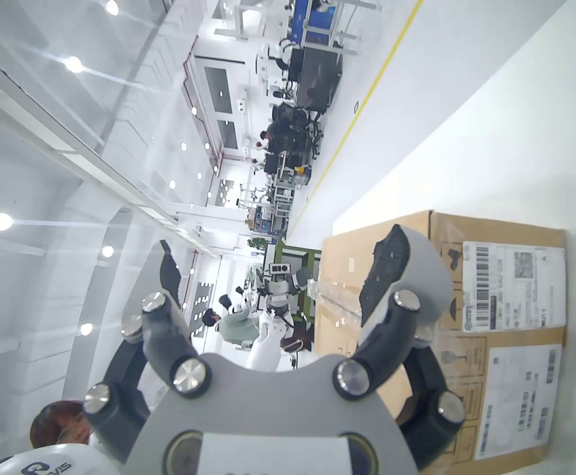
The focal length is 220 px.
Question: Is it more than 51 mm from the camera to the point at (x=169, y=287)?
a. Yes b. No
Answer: a

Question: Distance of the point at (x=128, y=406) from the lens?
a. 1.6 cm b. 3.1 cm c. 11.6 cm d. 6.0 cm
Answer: d

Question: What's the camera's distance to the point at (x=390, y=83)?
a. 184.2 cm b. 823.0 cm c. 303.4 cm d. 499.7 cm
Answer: a

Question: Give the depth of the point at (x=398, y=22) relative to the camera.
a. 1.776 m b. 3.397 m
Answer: a

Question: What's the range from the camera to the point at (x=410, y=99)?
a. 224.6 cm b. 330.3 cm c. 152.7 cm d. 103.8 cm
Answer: c

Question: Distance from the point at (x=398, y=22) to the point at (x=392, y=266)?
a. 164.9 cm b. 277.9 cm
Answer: b

